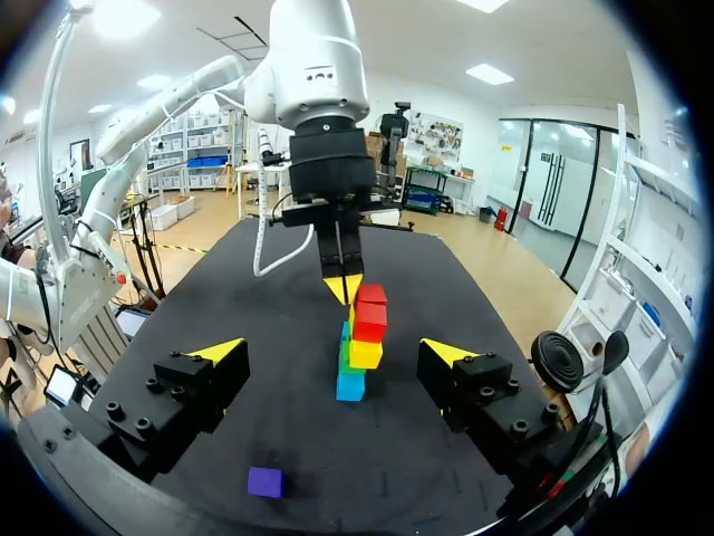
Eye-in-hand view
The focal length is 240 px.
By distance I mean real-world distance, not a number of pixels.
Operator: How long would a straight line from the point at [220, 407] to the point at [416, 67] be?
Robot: 4.769m
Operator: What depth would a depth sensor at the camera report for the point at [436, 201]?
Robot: 4.050m
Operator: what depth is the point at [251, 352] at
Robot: 0.297m
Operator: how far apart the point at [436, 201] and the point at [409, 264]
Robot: 3.977m
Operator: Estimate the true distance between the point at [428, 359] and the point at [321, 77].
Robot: 0.223m
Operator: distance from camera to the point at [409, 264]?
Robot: 0.579m
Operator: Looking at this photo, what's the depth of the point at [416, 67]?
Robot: 3.005m
